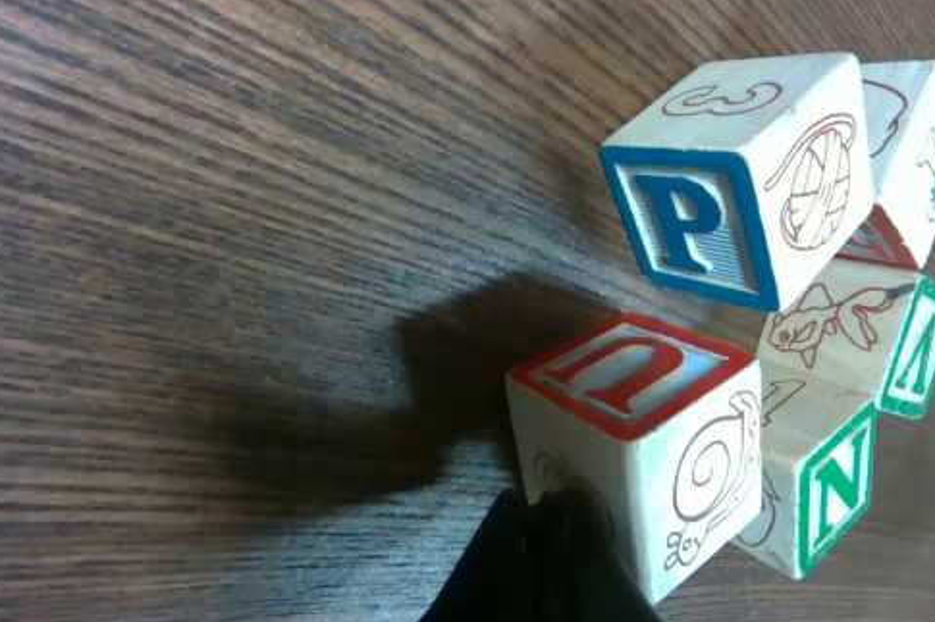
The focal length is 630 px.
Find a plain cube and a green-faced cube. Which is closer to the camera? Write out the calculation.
Plain cube: pixel (914, 108), depth ~ 11.2 cm
Green-faced cube: pixel (862, 334), depth ~ 13.2 cm
Comparison: 11.2 < 13.2
Closer: plain cube
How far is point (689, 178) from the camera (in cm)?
9.3
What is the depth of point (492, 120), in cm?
9.1
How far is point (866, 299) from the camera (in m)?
0.134
